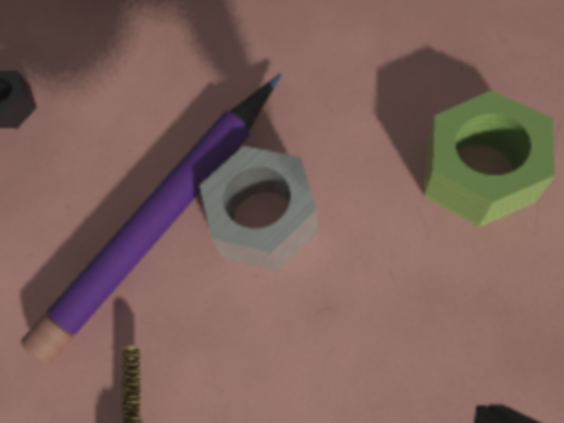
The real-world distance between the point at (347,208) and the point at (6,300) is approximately 11.9 cm.
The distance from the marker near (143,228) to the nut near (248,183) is 3.7 cm.
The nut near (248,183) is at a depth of 17.8 cm.
